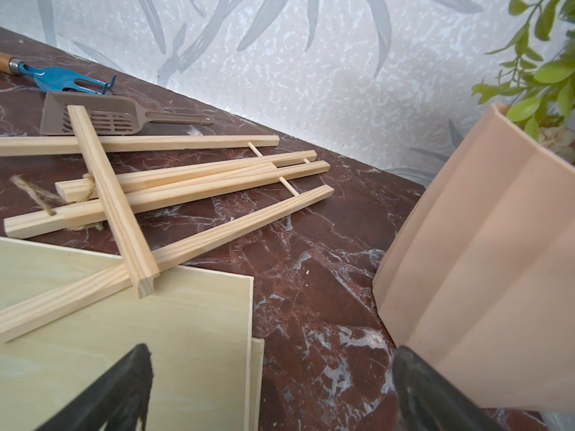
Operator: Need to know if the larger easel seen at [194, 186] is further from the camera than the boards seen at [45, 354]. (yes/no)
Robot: yes
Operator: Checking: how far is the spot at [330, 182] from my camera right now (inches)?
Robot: 15.9 inches
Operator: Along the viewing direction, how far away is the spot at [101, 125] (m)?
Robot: 0.303 metres
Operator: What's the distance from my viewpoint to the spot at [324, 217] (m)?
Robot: 0.342 metres
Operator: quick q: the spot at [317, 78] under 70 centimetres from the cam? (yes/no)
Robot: yes
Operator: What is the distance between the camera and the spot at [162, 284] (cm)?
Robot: 19.0 centimetres
